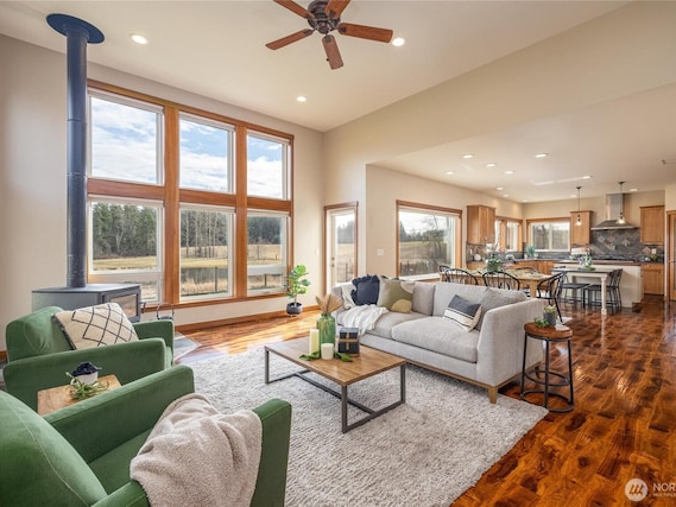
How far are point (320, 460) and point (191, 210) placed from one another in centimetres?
454

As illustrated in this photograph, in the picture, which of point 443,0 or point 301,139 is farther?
point 301,139

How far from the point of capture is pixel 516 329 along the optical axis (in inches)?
115

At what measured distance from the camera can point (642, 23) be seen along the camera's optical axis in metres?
3.05

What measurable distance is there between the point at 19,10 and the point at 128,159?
1795 mm

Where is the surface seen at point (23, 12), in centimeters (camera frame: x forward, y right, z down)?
(362, -323, -248)

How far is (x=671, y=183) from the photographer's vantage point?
7170 millimetres

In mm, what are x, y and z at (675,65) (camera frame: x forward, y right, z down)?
(2887, 3052, -1696)

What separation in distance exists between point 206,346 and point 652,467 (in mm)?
4466

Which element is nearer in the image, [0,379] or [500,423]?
[500,423]

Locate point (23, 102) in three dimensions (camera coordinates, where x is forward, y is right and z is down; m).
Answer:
(4.15, -3.70, -1.78)

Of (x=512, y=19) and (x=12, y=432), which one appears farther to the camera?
(x=512, y=19)

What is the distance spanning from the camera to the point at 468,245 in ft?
27.3

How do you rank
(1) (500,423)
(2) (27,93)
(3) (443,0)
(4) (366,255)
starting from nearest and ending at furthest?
(1) (500,423) → (3) (443,0) → (2) (27,93) → (4) (366,255)

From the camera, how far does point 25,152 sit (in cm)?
416

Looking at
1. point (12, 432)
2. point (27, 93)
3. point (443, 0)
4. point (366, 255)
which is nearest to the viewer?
point (12, 432)

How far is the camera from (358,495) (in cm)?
176

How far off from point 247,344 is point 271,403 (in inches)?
136

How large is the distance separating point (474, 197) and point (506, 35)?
5.37 metres

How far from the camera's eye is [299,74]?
461 centimetres

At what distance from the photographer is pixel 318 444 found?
2.23 m

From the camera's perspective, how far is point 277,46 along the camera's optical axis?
10.8 feet

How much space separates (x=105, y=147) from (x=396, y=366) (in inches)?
191
